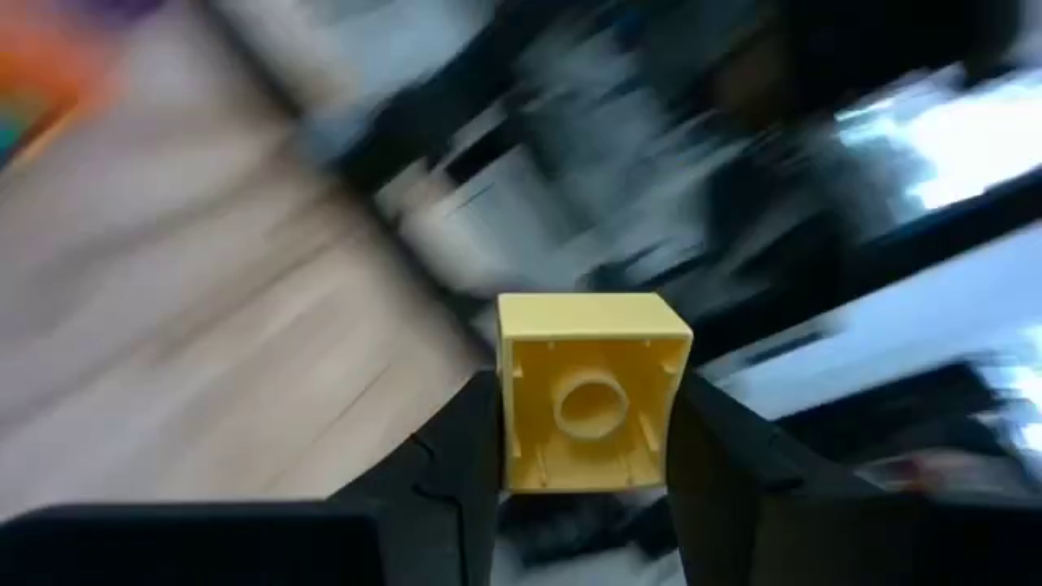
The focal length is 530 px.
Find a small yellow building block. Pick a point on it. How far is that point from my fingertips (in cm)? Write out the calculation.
Where the fingertips would meet: pixel (574, 390), depth ≈ 11.0 cm
Small yellow building block: pixel (591, 357), depth ≈ 8.7 cm
Forward = object depth − fingertip depth = 8.7 − 11.0 = -2.3 cm
Right of the fingertips ≈ 0.1 cm
Down from the fingertips ≈ -0.9 cm
Total distance = √(forward² + right² + down²) = √((-2.3)² + 0.1² + (-0.9)²) = 2.5 cm
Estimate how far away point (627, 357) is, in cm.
8.8
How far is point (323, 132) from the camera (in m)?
0.583
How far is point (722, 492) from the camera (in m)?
0.069
